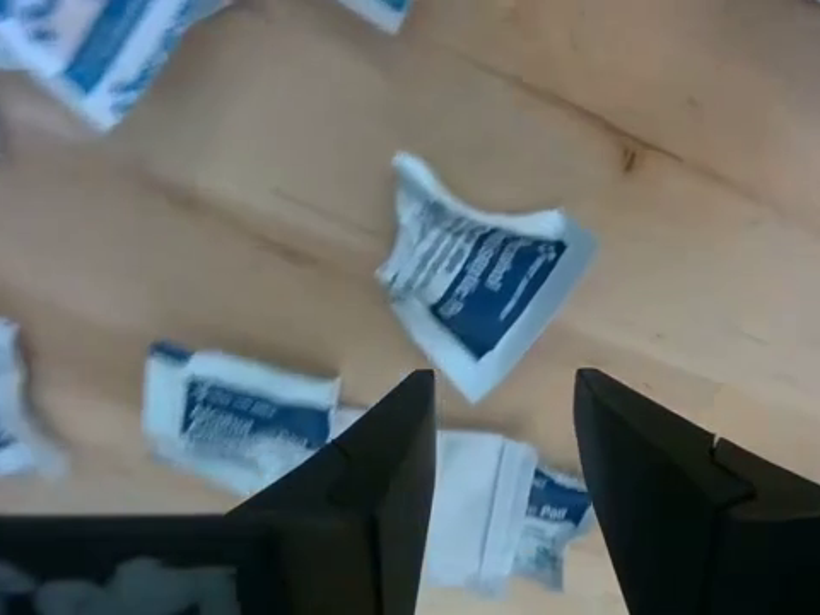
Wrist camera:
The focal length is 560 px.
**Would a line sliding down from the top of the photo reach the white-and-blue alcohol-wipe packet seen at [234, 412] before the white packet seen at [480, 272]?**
No.

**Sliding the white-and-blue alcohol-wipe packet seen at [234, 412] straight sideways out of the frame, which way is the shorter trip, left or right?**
Left.

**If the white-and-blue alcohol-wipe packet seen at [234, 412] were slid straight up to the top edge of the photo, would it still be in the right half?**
No.

